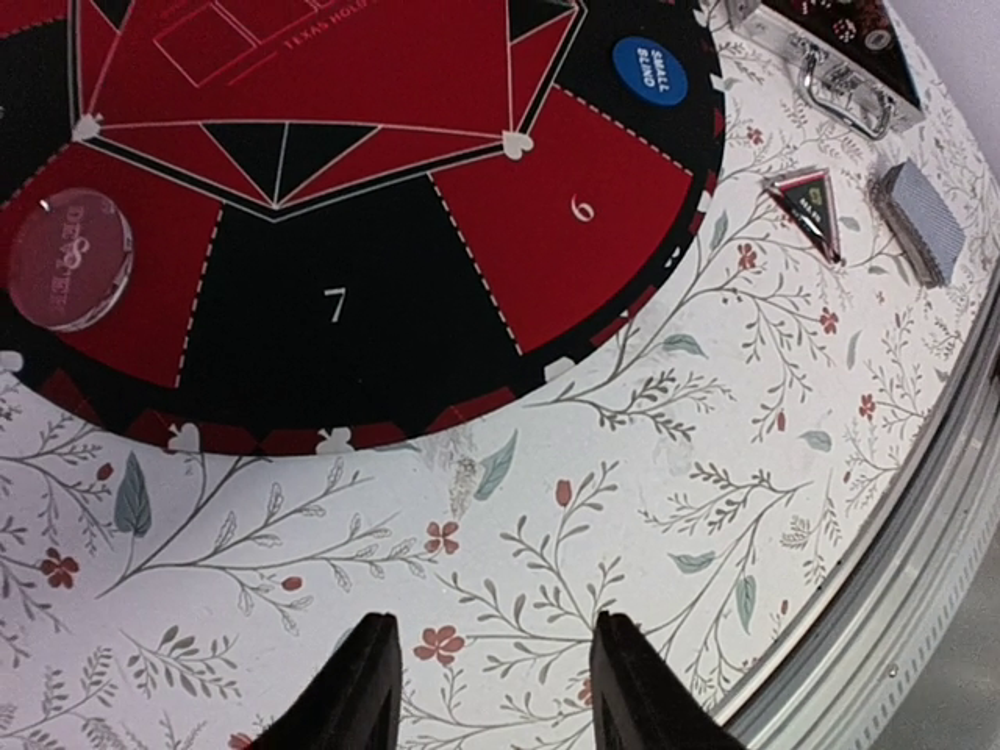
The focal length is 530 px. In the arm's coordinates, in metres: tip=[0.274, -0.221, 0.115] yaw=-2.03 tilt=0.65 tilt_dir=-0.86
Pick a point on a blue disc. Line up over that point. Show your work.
Blue disc: at (650, 71)
Spot straight below the gripper: (414, 539)
Gap right in the image ≈ 0.121 m
Gap up in the image ≈ 0.240 m
Image right, in the arm's axes = (cos(yaw), sin(yaw)) = (cos(-2.03), sin(-2.03)) = (-0.443, -0.896)
Image up, in the arm's axes = (-sin(yaw), cos(yaw)) = (0.896, -0.443)
Move = gap right × image right + gap up × image up = 0.121 × (-0.443, -0.896) + 0.240 × (0.896, -0.443) = (0.161, -0.215) m
Target = tip + move = (0.274, -0.221) + (0.161, -0.215) = (0.435, -0.436) m
Distance to move = √(0.161² + (-0.215)²) = 0.269 m
Lined up before moving (within 0.02 m)? 0.269 ≥ 0.02, so no
